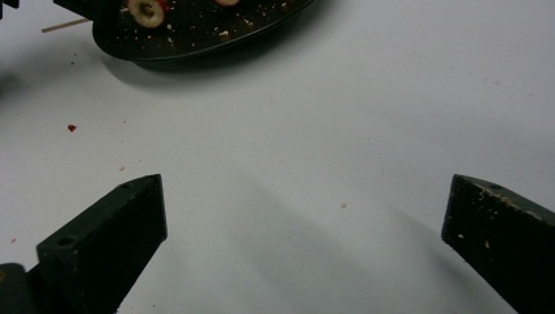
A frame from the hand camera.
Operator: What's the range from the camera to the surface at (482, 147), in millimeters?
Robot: Maybe 125 millimeters.
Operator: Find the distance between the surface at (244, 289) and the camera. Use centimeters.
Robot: Its depth is about 11.1 centimeters.
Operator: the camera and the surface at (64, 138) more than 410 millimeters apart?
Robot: No.
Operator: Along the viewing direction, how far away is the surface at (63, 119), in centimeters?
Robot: Looks like 20.3 centimeters.
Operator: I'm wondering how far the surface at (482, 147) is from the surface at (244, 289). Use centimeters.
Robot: Approximately 11.9 centimeters.
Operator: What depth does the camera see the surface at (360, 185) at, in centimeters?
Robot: It's 12.6 centimeters away.
